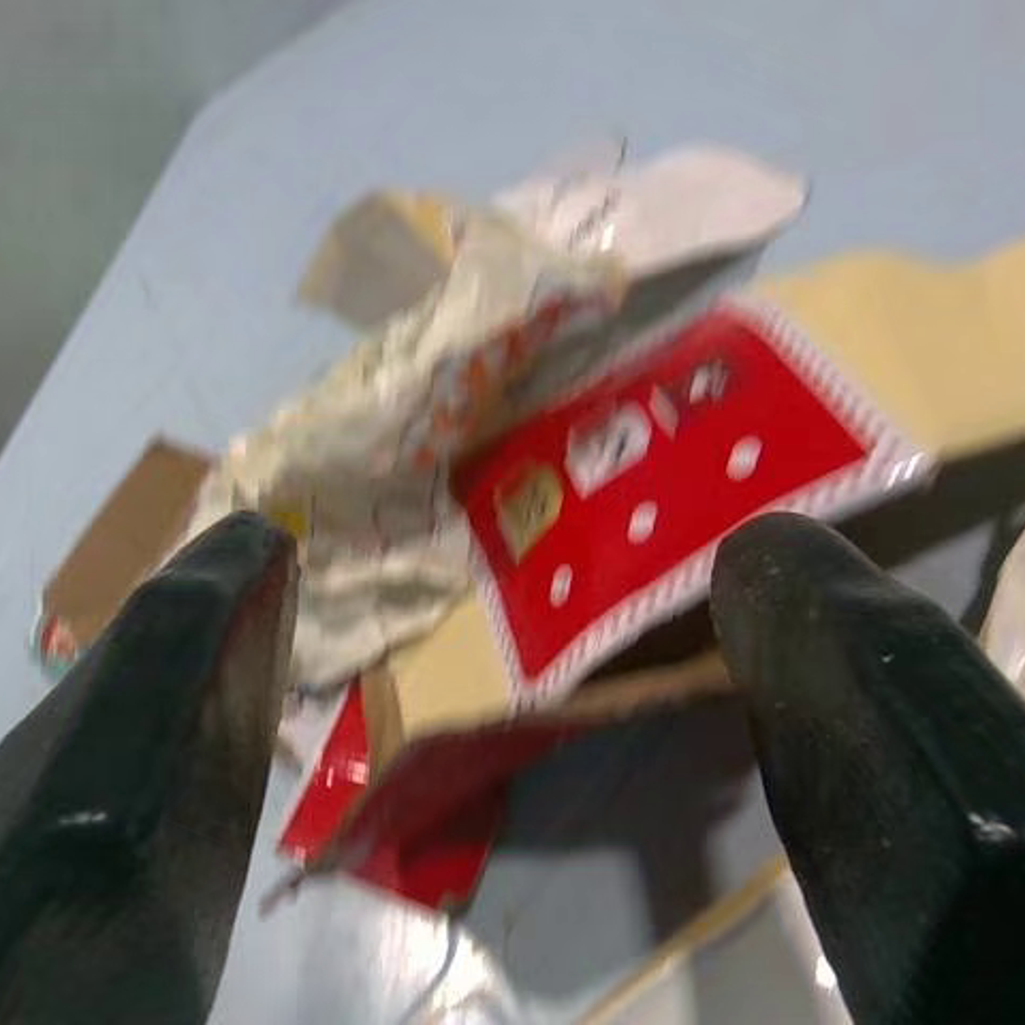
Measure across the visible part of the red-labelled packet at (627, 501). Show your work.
Actual span ≈ 8.6 cm
Endpoints: (481, 590), (839, 374)
Apparent span = √((839 - 481)² + (590 - 374)²) = 418 px
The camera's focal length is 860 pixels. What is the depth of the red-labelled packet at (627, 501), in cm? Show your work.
Depth = focal length × actual span / apparent span = 860 × 8.6 / 418 = 17.7 cm
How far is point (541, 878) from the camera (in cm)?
17.2
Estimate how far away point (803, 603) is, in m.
0.081
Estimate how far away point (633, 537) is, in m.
0.169
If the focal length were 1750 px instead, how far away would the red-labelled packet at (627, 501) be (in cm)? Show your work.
Depth = focal length × actual span / apparent span = 1750 × 8.6 / 418 = 36.0 cm
